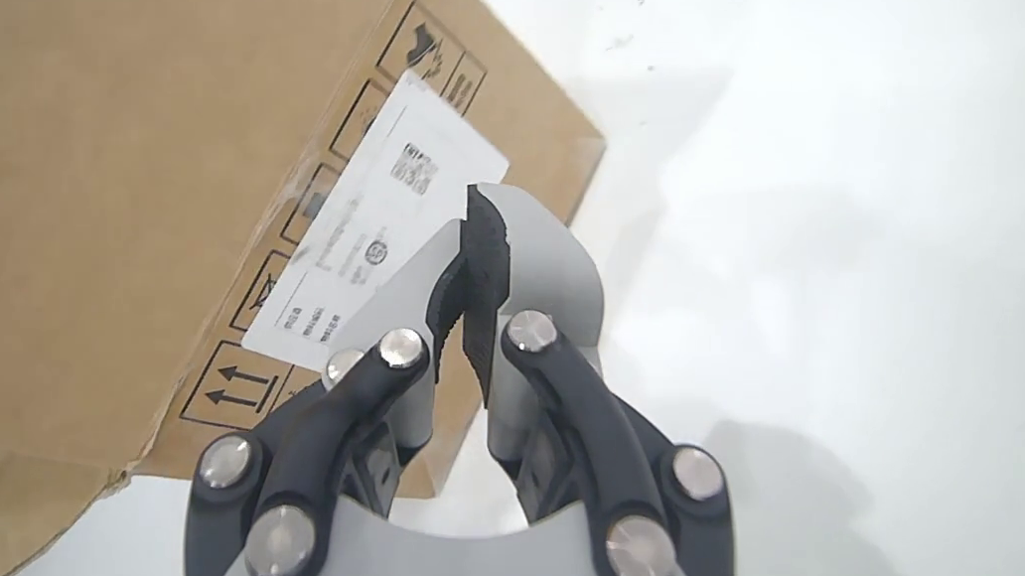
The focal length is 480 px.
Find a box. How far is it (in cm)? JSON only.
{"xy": [155, 27], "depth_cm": 14.3}
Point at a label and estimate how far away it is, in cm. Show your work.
Pixel: (415, 162)
Endpoints: (244, 344), (461, 117)
Span in the image = sqrt((461 - 244)**2 + (344 - 117)**2) = 314 px
Actual span ~ 12.8 cm
Depth = focal length * actual span / span in the image = 480 * 12.8 / 314 = 19.6 cm
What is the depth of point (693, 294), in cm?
21.5
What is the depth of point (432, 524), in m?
0.25
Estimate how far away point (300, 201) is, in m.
0.18
